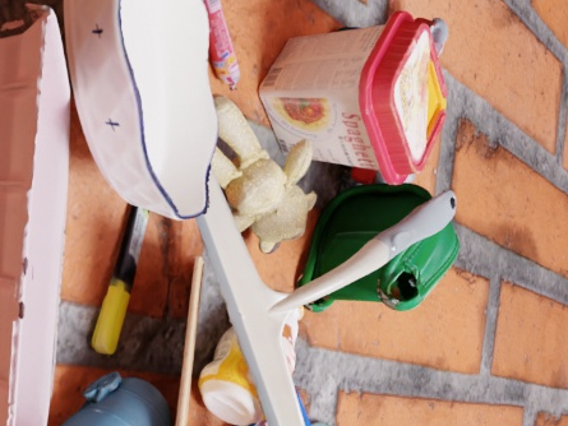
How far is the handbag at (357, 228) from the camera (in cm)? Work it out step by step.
Edges: (309, 247), (460, 247)
Actual size across the line of sight: about 13.2 cm
Apparent size = 460 - 309 = 151 px
Focal length: about 1170 px
Distance from the camera = focal length * actual size / apparent size = 1170 * 13.2 / 151 = 102.3 cm
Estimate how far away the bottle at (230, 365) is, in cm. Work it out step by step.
Edges: (298, 308), (224, 422)
Actual size across the line of sight: about 10.5 cm
Apparent size = sqrt((298 - 224)^2 + (422 - 308)^2) = 136 px
Distance from the camera = focal length * actual size / apparent size = 1170 * 10.5 / 136 = 90.3 cm
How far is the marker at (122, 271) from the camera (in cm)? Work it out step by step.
Edges: (144, 209), (100, 354)
Actual size across the line of sight: about 10.3 cm
Apparent size = sqrt((144 - 100)^2 + (354 - 209)^2) = 152 px
Distance from the camera = focal length * actual size / apparent size = 1170 * 10.3 / 152 = 79.3 cm
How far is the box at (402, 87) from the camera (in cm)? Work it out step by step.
Edges: (400, 11), (400, 184)
Actual size across the line of sight: about 16.4 cm
Apparent size = 184 - 11 = 173 px
Distance from the camera = focal length * actual size / apparent size = 1170 * 16.4 / 173 = 110.9 cm
